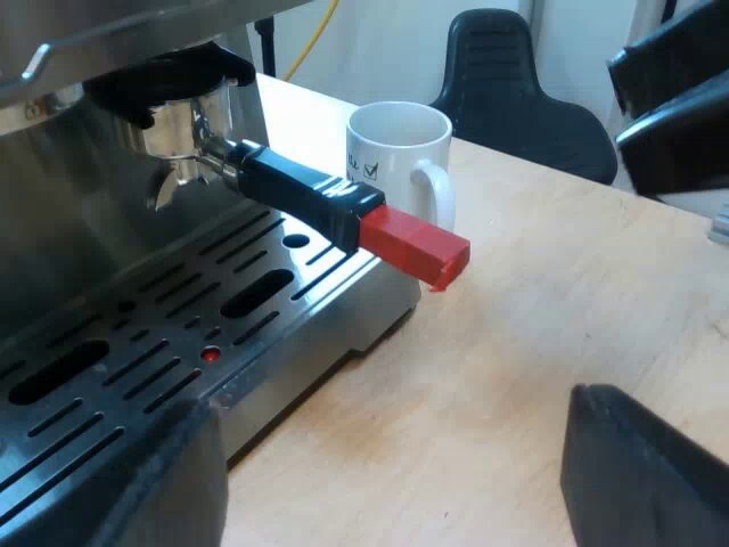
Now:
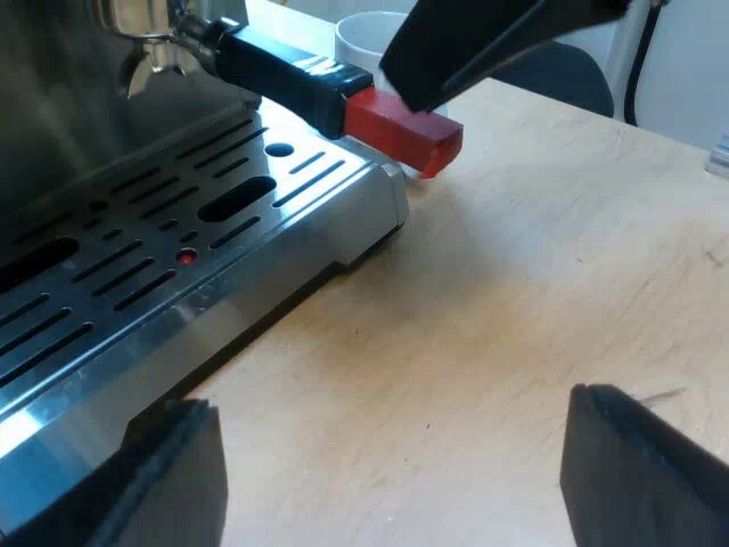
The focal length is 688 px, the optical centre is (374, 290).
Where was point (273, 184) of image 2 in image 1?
[291, 276]
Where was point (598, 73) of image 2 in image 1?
[599, 127]
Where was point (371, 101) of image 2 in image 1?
[384, 220]
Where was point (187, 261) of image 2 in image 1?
[211, 359]
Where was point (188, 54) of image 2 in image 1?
[212, 171]
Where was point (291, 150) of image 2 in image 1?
[307, 241]
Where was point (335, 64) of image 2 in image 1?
[350, 184]
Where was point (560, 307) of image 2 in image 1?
[571, 385]
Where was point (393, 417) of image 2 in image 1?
[412, 506]
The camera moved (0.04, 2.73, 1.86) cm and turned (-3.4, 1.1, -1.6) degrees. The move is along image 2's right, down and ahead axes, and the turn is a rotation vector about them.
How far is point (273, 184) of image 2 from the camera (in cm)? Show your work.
In image 1: (291, 276)
Lens distortion: small
Corrected for the turn = (291, 276) rotated by (3.4, -1.1, 1.6) degrees = (278, 232)
Parallax in y = 232 - 184 = 48 px
Pixels from centre = 232 - 290 = -58 px
Depth = (focal length * move down - pixels from centre * move ahead) / parallax = (688 * 2.73 - (-58) * 1.86) / 48 = (1878.24 - (-107.88)) / 48 = 1986.12 / 48 = 41.4 cm
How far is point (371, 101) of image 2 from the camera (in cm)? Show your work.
In image 1: (384, 220)
Lens distortion: small
Corrected for the turn = (384, 220) rotated by (3.4, -1.1, 1.6) degrees = (373, 179)
Parallax in y = 179 - 101 = 78 px
Pixels from centre = 179 - 290 = -111 px
Depth = (focal length * move down - pixels from centre * move ahead) / parallax = (688 * 2.73 - (-111) * 1.86) / 78 = (1878.24 - (-206.46)) / 78 = 2084.7 / 78 = 26.7 cm
